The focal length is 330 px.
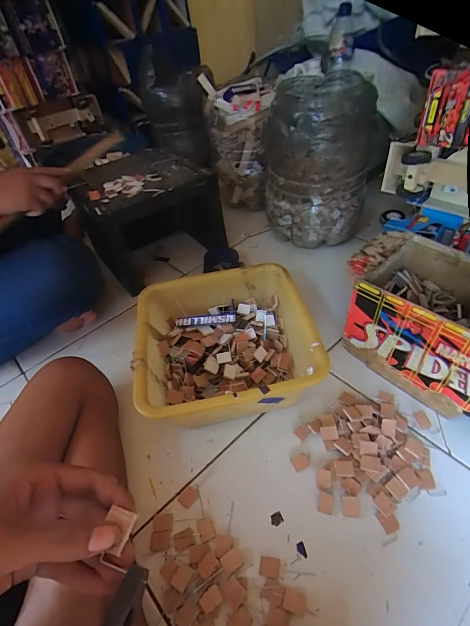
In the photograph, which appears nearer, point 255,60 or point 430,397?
point 430,397

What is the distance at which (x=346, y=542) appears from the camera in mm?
389

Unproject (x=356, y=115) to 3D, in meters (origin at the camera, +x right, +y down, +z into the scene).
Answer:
(0.223, -0.361, 0.605)

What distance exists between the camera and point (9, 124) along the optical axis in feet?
3.907

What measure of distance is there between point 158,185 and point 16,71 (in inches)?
32.40

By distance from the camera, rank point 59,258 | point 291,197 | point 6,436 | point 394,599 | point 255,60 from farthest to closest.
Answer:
1. point 255,60
2. point 291,197
3. point 59,258
4. point 6,436
5. point 394,599

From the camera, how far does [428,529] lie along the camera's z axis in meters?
0.392

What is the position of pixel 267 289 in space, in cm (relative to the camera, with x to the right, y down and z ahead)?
(6.2, -4.2, 60.7)

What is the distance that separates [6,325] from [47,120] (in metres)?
0.958

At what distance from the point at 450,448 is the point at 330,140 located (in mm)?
567

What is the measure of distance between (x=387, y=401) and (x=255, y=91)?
76.9 centimetres

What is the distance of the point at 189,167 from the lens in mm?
716

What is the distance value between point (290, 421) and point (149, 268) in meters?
0.536

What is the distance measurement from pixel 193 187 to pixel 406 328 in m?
0.507

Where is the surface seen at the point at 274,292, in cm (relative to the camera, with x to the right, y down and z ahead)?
(7.4, -3.7, 60.6)

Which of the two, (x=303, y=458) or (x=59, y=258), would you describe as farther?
(x=59, y=258)

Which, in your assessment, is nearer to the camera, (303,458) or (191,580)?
(191,580)

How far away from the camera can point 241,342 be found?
56.3 centimetres

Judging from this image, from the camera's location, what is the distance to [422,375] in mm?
476

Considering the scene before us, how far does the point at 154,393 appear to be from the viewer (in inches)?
18.42

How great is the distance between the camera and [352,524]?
400 millimetres

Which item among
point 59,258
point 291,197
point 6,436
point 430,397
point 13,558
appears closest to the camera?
point 13,558

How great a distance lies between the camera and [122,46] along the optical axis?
1.309 meters
